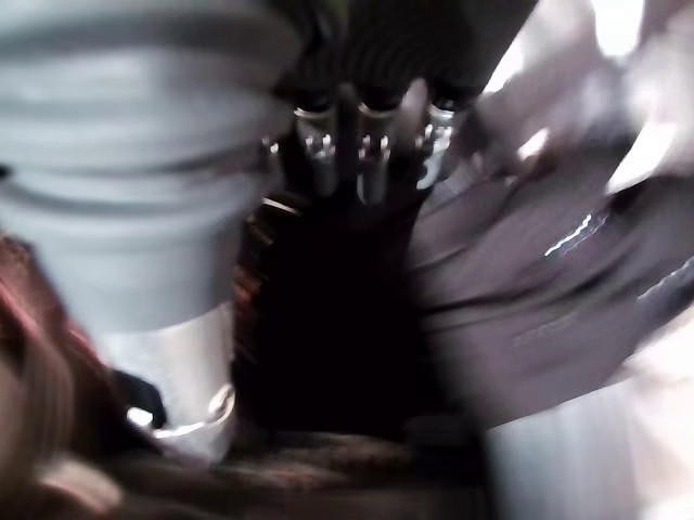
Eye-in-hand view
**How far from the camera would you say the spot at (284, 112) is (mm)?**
The spot at (284, 112) sits about 61 mm away.

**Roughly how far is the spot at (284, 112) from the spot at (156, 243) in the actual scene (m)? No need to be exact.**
They're about 0.03 m apart.

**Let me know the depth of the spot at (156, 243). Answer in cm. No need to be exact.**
Approximately 6 cm.

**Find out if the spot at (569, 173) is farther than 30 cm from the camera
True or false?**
false

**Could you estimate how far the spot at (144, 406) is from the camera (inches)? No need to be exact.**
That's 3 in.

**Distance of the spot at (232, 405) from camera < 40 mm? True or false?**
false

